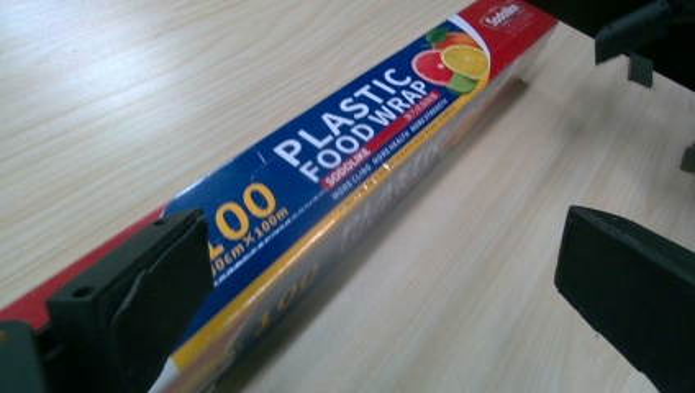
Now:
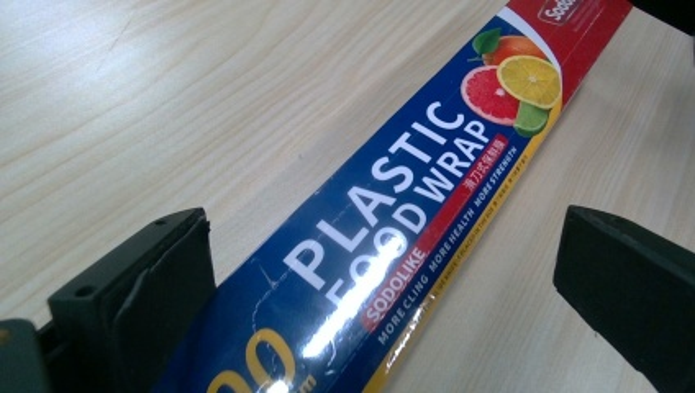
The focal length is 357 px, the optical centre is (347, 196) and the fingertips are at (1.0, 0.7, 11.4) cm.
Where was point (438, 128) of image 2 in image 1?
[391, 84]
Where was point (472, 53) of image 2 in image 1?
[425, 41]
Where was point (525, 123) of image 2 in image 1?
[456, 85]
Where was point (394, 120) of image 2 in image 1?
[360, 78]
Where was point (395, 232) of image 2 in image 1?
[351, 139]
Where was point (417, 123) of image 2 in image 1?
[376, 80]
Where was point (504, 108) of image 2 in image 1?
[441, 75]
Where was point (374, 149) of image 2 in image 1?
[344, 94]
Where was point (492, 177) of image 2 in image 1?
[426, 115]
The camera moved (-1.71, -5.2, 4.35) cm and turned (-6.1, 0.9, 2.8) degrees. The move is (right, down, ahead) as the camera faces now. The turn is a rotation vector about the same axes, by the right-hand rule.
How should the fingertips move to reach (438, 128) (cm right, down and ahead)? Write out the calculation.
In image 1: (391, 84)
Lens distortion: small
Corrected for the turn = (391, 84) rotated by (6.1, -0.9, -2.8) degrees = (380, 39)
Parallax in y = 39 − 128 = -89 px
Pixels from centre = 39 − 196 = -157 px
Depth = (focal length × move down − pixels from centre × move ahead) ÷ parallax = (357 × (-5.2) − (-157) × 4.35) ÷ (-89) = (-1856.4 − (-682.95)) ÷ (-89) = -1173.45 ÷ (-89) = 13.2 cm
Right of the camera = (x − centre x) × depth ÷ focal length = (438 − 347) × 13.2 ÷ 357 = 3.4 cm
Down from the camera = (y − centre y) × depth ÷ focal length = (128 − 196) × 13.2 ÷ 357 = -2.5 cm
Offset = (right, down, depth) − fingertips = (3.4, -2.5, 13.2) − (1.0, 0.7, 11.4) = (2.4, -3.2, 1.8) cm
Is that point where the fingertips would close? no
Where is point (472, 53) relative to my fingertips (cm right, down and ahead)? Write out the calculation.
In image 1: (425, 41)
Lens distortion: small
Corrected for the turn = (425, 41) rotated by (6.1, -0.9, -2.8) degrees = (414, -10)
Parallax in y = -10 − 53 = -63 px
Pixels from centre = -10 − 196 = -206 px
Depth = (focal length × move down − pixels from centre × move ahead) ÷ parallax = (357 × (-5.2) − (-206) × 4.35) ÷ (-63) = (-1856.4 − (-896.1)) ÷ (-63) = -960.3 ÷ (-63) = 15.2 cm
Right of the camera = (x − centre x) × depth ÷ focal length = (472 − 347) × 15.2 ÷ 357 = 5.3 cm
Down from the camera = (y − centre y) × depth ÷ focal length = (53 − 196) × 15.2 ÷ 357 = -6.1 cm
Offset = (right, down, depth) − fingertips = (5.3, -6.1, 15.2) − (1.0, 0.7, 11.4) = (4.3, -6.8, 3.8) cm
Is that point where the fingertips would close? no
